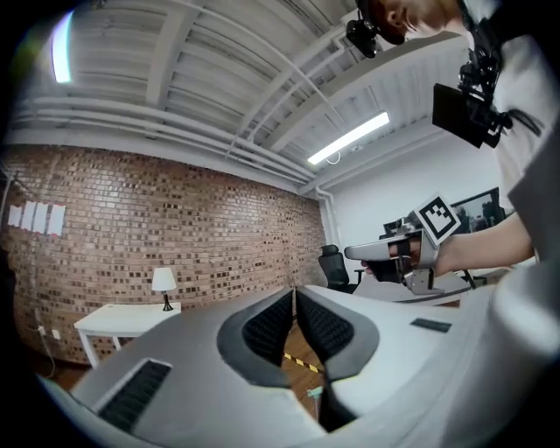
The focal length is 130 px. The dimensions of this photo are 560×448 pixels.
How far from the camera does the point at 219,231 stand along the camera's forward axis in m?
1.487

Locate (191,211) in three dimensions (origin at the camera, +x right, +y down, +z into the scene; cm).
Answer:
(-109.9, -11.2, 130.1)

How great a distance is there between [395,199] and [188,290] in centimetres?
340.6

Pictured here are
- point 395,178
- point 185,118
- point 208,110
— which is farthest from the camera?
point 395,178

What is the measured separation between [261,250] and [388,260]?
1777mm

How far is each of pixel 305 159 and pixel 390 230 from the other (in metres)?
2.206

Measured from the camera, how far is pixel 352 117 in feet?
5.165

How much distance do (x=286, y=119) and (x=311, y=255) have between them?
2.392 metres

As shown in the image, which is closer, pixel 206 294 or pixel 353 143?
pixel 206 294

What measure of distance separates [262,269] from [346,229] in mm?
1957

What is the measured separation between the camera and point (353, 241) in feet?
8.565

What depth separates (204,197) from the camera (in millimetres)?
1445

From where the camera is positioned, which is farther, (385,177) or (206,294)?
(385,177)

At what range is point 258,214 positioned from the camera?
1.964 m

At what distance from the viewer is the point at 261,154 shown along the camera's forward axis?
6.041 ft

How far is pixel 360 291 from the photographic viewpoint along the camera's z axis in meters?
0.891

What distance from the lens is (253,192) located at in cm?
200.2

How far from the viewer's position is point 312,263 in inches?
100.52

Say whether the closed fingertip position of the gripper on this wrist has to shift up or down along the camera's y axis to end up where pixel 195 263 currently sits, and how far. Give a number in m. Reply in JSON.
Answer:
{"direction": "down", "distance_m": 0.403}

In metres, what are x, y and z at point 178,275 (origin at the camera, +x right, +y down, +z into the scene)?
(-1.105, 0.545, 1.046)

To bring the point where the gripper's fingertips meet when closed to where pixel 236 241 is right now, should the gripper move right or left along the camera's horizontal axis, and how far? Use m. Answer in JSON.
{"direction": "left", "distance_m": 0.665}

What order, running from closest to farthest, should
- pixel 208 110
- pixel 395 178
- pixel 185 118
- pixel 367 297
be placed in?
pixel 367 297 → pixel 185 118 → pixel 208 110 → pixel 395 178

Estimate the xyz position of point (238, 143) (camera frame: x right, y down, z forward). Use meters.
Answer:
(-0.665, -1.038, 1.562)

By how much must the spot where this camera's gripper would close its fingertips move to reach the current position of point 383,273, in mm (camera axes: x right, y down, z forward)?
(163, 41, 88)

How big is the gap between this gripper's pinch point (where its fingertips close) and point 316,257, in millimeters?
2749

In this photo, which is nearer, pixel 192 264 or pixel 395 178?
pixel 192 264

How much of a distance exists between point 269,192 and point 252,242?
0.944 metres
